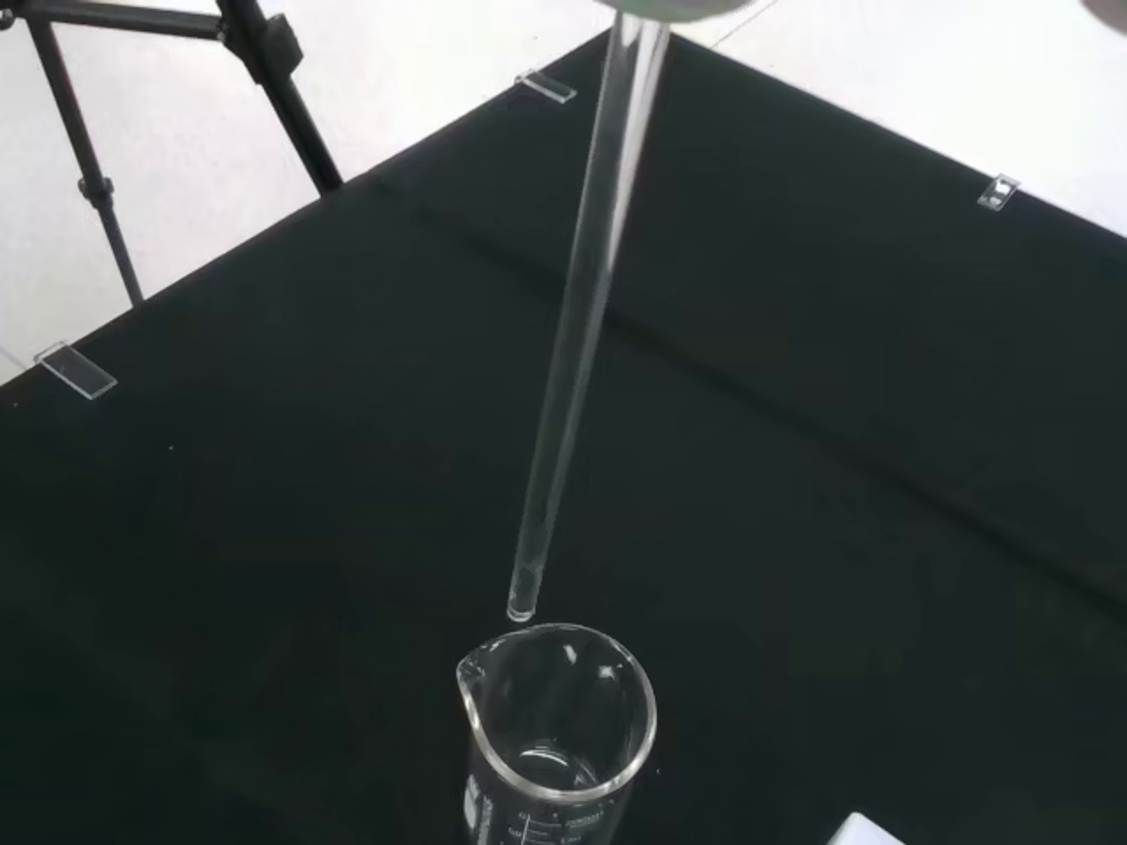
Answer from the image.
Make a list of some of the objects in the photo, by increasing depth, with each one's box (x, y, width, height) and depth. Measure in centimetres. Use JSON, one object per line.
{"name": "clear glass beaker", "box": [456, 623, 201, 222], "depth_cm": 44.4}
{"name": "black tripod", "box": [0, 0, 342, 305], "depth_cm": 73.1}

